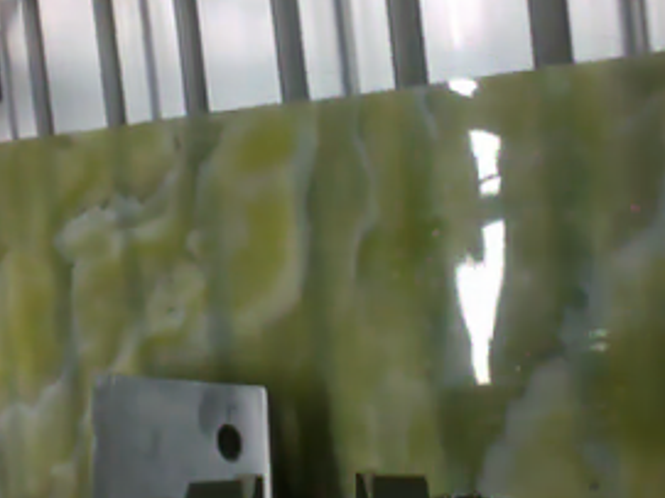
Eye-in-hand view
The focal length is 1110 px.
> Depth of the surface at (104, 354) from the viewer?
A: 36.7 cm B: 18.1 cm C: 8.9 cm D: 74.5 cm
A
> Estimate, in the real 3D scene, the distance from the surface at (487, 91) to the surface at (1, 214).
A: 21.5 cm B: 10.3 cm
A
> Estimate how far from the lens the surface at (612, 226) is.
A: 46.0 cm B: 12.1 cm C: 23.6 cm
C
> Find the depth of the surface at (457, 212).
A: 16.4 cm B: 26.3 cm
B
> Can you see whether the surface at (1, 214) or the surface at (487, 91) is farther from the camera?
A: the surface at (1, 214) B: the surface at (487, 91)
A
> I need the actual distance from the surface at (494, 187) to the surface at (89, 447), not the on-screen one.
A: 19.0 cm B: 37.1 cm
A
